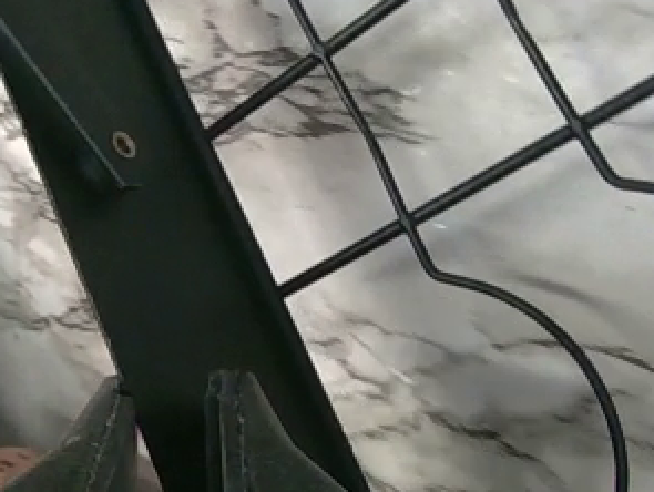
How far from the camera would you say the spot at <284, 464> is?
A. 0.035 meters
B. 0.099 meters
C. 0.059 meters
B

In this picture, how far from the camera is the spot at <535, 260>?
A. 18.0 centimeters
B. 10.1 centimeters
A

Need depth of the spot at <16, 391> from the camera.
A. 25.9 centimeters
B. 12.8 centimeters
A

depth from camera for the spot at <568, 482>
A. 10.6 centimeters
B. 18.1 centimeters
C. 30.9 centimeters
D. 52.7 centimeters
B

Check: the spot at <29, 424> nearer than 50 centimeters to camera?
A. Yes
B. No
A

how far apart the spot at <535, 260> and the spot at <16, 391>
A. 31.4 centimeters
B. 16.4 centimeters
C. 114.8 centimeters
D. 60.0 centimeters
B

